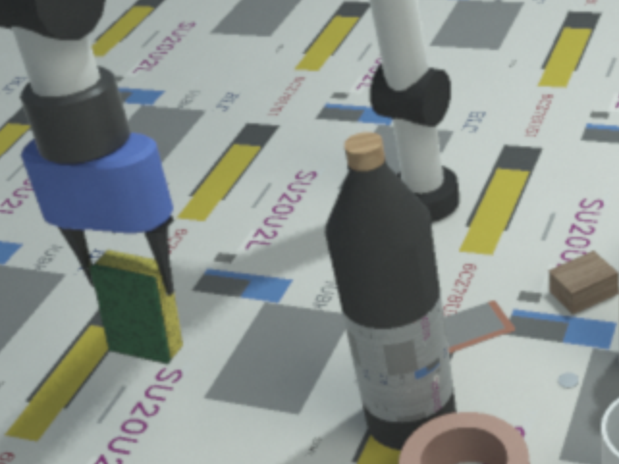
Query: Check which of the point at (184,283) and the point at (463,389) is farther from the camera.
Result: the point at (184,283)
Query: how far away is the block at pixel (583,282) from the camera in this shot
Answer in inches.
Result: about 42.9 inches
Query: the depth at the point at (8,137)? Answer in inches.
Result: about 63.0 inches
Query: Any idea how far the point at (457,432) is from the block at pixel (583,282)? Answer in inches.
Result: about 9.7 inches
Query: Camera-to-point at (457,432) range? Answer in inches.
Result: about 37.1 inches
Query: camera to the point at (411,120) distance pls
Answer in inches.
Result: about 46.9 inches
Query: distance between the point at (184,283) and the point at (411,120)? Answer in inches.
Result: about 12.6 inches
